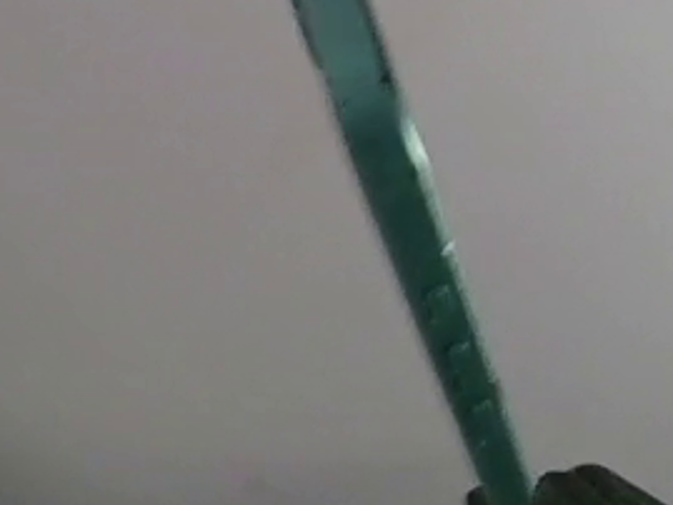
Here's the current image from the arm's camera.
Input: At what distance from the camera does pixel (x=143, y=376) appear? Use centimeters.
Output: 83.4
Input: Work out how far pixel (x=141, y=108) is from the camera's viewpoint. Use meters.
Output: 0.770
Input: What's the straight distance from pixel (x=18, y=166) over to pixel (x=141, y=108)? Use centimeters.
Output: 10.6
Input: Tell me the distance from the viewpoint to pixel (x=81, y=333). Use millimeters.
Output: 826
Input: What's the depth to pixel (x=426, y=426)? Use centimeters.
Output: 83.7
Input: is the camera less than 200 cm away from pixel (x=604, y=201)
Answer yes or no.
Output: yes
